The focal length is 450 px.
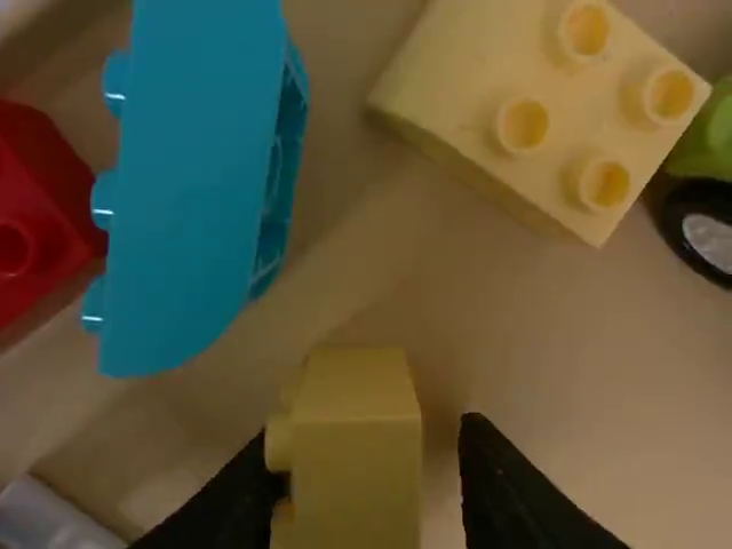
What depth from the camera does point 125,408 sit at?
97 mm

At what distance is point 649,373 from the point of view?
0.101 meters

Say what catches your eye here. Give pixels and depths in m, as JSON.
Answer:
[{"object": "yellow block", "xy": [356, 458], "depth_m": 0.065}]

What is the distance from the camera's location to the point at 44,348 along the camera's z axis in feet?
0.309

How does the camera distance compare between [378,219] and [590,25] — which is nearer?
[590,25]

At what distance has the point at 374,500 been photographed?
0.066m

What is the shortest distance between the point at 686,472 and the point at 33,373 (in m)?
0.150

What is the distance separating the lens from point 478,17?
72 millimetres

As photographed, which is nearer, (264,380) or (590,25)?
(590,25)

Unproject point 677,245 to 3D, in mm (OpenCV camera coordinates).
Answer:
(64, -7, 93)

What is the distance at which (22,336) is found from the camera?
0.303 ft

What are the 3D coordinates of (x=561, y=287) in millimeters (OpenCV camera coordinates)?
(40, 2, 97)

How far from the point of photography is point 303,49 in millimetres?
87

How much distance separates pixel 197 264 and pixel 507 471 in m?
0.055

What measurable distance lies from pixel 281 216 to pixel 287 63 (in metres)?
0.029

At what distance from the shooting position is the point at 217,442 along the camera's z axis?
9.9cm

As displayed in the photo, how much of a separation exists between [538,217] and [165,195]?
0.201ft
